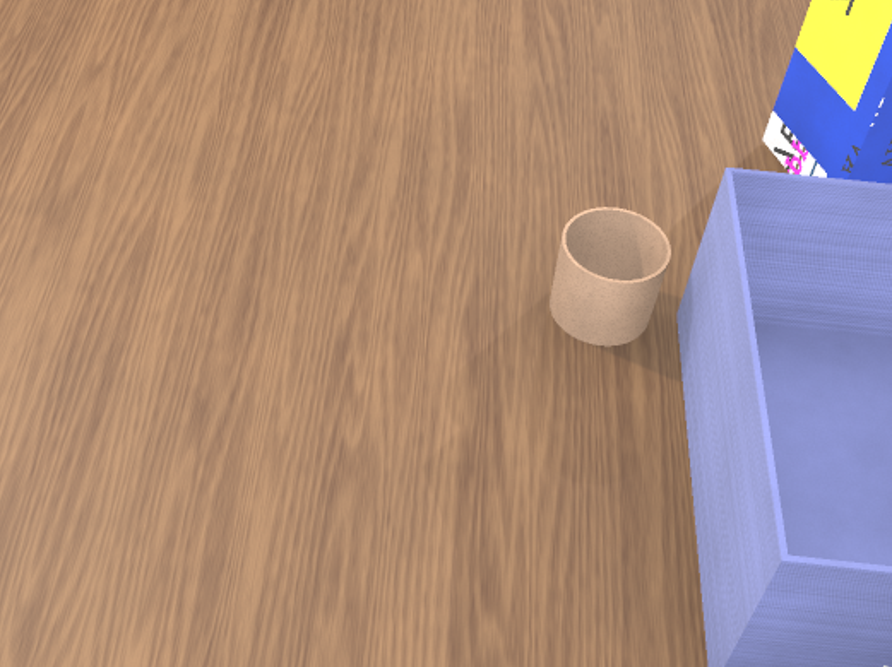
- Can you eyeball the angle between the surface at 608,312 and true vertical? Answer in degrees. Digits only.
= 1
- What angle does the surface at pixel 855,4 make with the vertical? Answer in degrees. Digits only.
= 0
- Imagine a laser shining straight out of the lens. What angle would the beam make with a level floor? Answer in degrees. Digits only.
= 48
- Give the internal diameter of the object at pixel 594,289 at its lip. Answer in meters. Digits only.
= 0.041
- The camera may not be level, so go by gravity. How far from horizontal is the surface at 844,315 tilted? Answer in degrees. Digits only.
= 90
